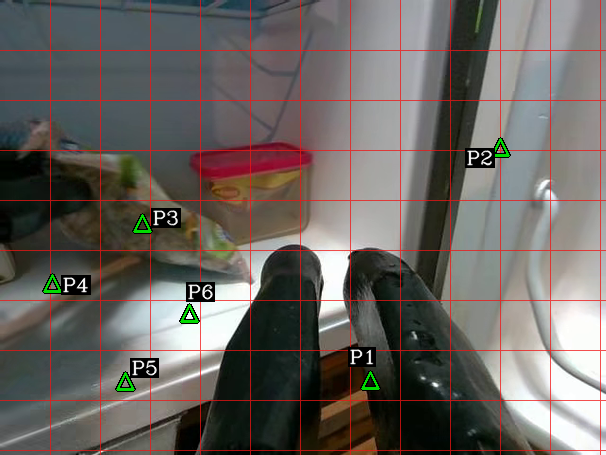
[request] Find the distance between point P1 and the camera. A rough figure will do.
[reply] 7 cm
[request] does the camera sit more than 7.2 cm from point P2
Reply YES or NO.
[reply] YES
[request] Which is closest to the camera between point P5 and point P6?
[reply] point P5
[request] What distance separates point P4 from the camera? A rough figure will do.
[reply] 26 cm
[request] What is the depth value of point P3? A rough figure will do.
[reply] 23 cm
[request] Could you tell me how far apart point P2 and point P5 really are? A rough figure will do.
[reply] 20 cm
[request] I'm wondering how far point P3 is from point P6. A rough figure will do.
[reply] 6 cm
